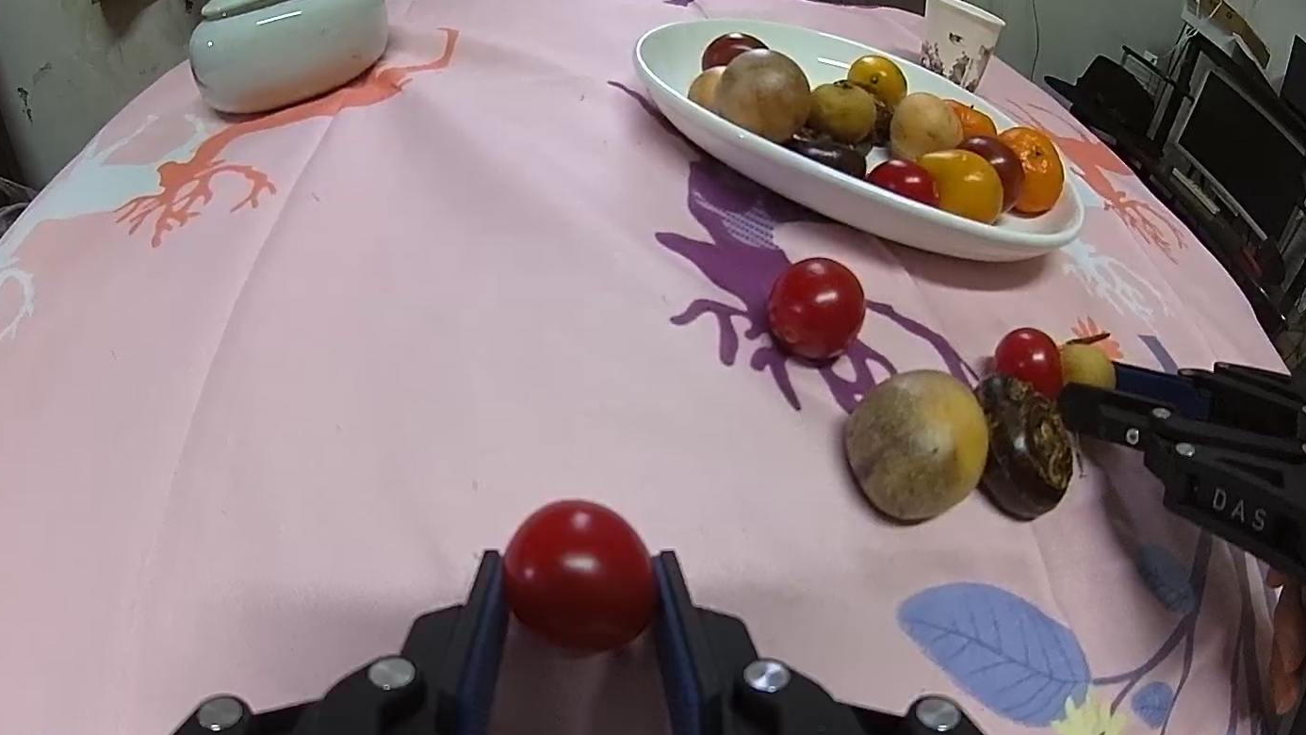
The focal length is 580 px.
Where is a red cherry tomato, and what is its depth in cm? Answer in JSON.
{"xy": [579, 578], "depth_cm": 10.1}
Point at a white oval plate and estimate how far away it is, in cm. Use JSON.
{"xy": [668, 55], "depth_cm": 27.3}
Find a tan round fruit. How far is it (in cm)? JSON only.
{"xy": [914, 442], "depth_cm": 12.2}
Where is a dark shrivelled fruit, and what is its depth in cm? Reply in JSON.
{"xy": [1029, 467], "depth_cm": 12.4}
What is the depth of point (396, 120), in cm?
25.4
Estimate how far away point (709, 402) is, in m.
0.155
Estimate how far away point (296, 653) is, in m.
0.112
